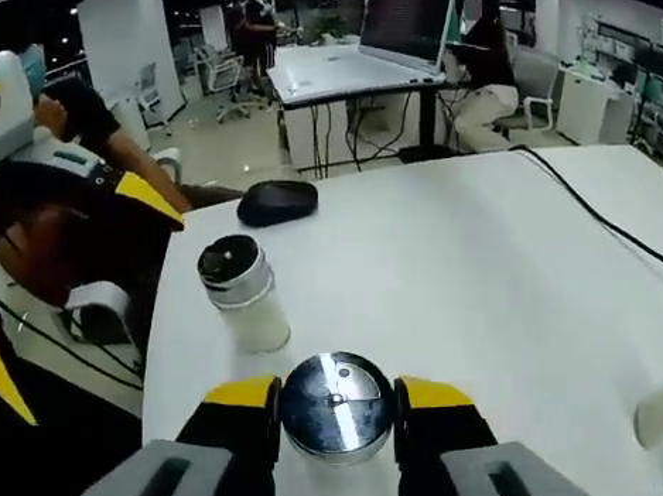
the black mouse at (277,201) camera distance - 0.345 m
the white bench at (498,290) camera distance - 0.245 m
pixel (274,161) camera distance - 2.221 m
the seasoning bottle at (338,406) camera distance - 0.098 m
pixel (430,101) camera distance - 0.588 m
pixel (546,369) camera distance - 0.179 m
